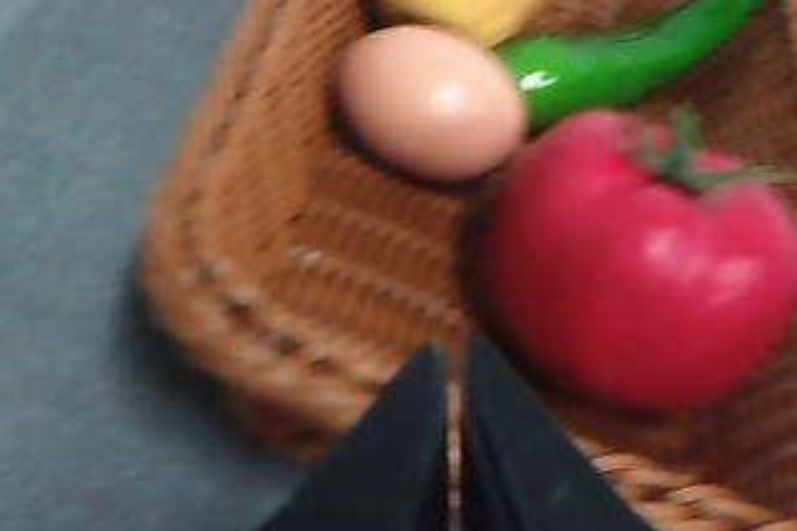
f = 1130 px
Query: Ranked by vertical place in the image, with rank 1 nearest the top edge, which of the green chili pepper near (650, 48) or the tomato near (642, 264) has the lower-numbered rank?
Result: the green chili pepper
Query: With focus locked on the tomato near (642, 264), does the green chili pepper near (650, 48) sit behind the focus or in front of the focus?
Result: behind the focus
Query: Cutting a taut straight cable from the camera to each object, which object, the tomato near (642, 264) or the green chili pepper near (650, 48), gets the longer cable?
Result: the green chili pepper
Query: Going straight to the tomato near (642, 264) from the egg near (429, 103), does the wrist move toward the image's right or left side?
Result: right
